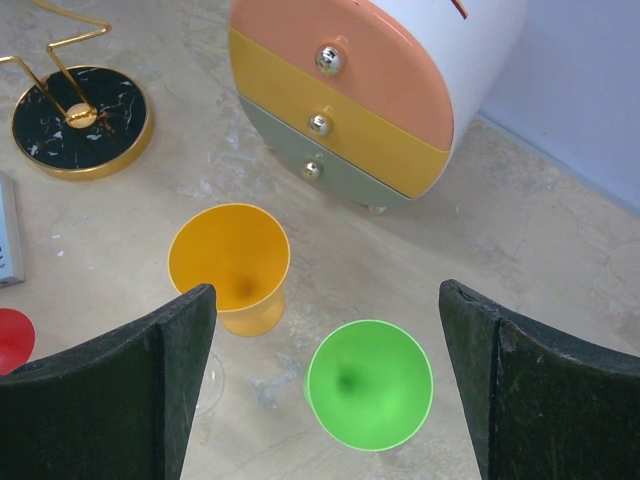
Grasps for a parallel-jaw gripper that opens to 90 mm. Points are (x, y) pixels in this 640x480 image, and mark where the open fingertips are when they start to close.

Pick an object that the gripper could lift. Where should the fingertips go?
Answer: [[303, 425], [364, 313]]

